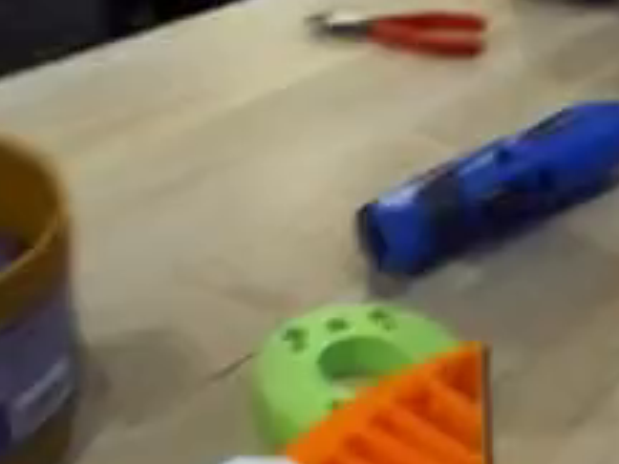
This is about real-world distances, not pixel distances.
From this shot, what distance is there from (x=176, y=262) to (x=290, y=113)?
18.1 centimetres

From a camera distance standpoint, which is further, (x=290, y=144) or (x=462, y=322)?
(x=290, y=144)

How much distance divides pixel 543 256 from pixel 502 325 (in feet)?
0.223

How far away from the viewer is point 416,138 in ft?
2.126

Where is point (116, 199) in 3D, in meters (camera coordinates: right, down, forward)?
(-0.100, -0.016, 0.585)

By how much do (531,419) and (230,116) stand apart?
32.3 centimetres

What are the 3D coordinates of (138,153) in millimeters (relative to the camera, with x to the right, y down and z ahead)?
(-95, -44, 631)

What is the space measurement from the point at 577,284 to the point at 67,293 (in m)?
0.252

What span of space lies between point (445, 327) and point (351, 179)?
0.491 feet

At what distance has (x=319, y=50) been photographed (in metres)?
0.769

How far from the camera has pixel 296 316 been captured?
1.609ft

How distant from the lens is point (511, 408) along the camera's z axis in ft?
1.413

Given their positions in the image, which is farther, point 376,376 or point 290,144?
point 290,144

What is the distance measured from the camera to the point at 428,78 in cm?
73.1

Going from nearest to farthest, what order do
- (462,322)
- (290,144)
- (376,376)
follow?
(376,376)
(462,322)
(290,144)

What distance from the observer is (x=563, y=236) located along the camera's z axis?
550mm

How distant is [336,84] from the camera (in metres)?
0.720

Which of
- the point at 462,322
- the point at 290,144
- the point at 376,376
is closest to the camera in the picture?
the point at 376,376

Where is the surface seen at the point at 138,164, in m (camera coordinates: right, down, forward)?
(-0.093, -0.037, 0.620)

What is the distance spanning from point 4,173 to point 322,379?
0.471 ft

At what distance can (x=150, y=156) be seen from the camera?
2.058ft

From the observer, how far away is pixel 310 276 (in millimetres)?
519
